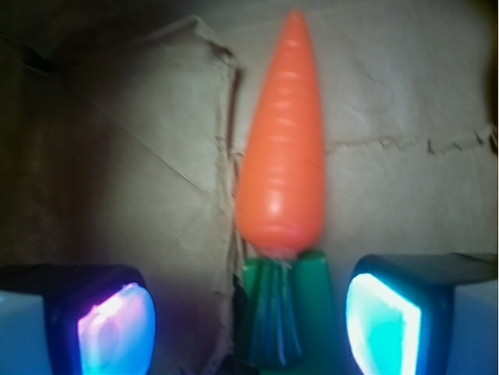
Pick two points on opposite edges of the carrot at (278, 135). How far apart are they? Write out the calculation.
Real size ≈ 2.6 cm
Edges: (249, 135), (323, 135)
Apparent size = 323 - 249 = 74 px
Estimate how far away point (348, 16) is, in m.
0.104
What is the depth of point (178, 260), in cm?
10.9
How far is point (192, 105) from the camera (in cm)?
11.2
